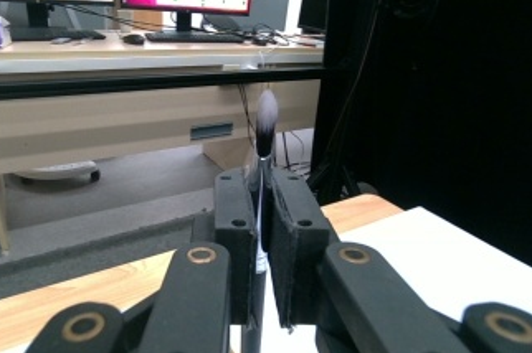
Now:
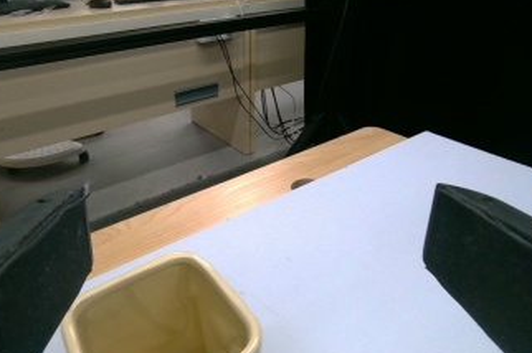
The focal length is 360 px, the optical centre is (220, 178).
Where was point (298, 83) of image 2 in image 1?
[308, 130]
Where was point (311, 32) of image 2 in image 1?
[325, 88]
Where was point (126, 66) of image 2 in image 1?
[149, 99]
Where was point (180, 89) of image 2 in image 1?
[197, 125]
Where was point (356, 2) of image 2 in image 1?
[370, 66]
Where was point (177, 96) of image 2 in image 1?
[193, 131]
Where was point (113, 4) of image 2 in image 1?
[145, 41]
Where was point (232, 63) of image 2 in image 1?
[248, 106]
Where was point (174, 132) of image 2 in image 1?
[184, 162]
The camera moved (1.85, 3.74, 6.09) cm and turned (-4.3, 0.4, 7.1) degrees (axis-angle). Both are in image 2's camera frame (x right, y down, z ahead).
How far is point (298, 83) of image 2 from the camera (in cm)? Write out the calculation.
Same point in image 1: (308, 130)
Lens distortion: small
Without the rotation = (308, 130) rotated by (4.3, -0.4, -7.1) degrees = (298, 92)
Parallax in y = 92 - 83 = 9 px, too small to triangulate
Depth by eye: about 192.7 cm
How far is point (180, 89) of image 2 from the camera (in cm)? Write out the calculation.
Same point in image 1: (197, 125)
Lens distortion: small
Without the rotation = (197, 125) rotated by (4.3, -0.4, -7.1) degrees = (186, 101)
Parallax in y = 101 - 89 = 12 px
Pixels from centre = 101 - 178 = -77 px
Depth = (focal length * move down - pixels from centre * move ahead) / parallax = (360 * 3.74 - (-77) * 6.09) / 12 = (1346.4 - (-468.93)) / 12 = 1815.33 / 12 = 151.3 cm
